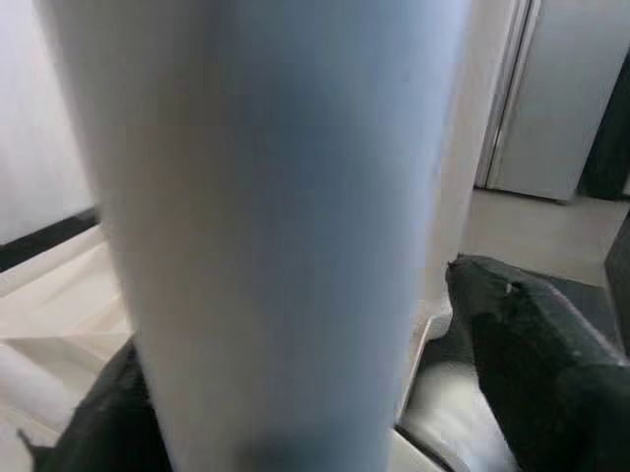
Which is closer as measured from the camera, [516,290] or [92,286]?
[516,290]

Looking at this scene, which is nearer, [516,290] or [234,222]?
[234,222]

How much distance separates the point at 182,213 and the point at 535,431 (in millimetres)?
64

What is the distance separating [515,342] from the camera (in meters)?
0.069

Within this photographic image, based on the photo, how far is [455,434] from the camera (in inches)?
12.82

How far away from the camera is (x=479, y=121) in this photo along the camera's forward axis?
345 mm

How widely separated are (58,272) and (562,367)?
0.474 m

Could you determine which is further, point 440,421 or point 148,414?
point 440,421

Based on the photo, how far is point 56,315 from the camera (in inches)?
14.41

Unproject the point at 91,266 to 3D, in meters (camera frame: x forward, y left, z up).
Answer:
(0.427, 0.245, -0.034)

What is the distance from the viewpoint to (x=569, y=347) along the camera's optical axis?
0.200 feet

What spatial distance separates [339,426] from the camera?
62 mm

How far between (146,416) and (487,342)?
0.061m

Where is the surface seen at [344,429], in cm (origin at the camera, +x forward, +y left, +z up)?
(6.3, -0.4, -3.0)

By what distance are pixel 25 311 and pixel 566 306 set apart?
44.0cm

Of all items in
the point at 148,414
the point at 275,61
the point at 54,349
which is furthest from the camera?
the point at 54,349

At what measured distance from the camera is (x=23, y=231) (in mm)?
493

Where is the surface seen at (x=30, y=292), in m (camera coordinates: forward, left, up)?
(0.391, 0.284, -0.056)

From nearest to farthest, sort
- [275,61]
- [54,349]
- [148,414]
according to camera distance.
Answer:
[275,61] < [148,414] < [54,349]

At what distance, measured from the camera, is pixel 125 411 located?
0.198 ft

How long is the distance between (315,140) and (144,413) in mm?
49

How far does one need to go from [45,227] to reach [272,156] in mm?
567

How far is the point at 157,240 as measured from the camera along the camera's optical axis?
5.1cm
